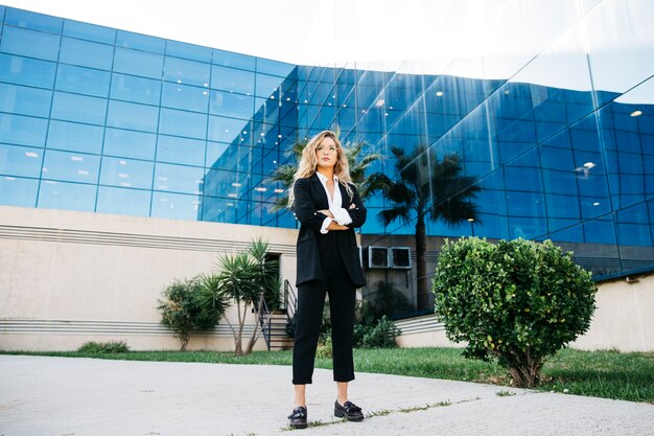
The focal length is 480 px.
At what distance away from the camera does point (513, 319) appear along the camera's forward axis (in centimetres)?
416

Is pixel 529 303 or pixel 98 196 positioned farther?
pixel 98 196

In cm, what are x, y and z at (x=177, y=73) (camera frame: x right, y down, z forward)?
(-824, -792, 2633)

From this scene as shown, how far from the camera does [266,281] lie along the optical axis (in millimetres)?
13758

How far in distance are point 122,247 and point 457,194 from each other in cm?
1201

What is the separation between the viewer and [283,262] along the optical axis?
64.3ft

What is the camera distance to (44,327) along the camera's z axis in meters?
15.8

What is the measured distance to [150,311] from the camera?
1720cm

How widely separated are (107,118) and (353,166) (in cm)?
1495

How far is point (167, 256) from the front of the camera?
17953 mm

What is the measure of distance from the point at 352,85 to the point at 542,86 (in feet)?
35.0

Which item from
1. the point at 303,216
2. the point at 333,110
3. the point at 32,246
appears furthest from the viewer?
the point at 333,110

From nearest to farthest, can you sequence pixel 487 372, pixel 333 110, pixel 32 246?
pixel 487 372 → pixel 32 246 → pixel 333 110

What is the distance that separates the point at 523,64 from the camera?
1033cm

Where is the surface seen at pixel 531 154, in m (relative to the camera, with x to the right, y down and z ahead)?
(4.18, -1.30, 9.80)

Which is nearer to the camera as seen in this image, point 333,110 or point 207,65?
point 333,110

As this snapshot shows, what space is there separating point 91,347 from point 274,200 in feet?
40.5

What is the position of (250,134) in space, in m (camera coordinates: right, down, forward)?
(-4.32, -4.70, 26.94)

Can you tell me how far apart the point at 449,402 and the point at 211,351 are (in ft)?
46.1

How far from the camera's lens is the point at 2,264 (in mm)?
15766

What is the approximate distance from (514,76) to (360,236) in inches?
350

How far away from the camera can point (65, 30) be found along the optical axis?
24500 mm

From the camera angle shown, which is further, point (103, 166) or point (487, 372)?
point (103, 166)
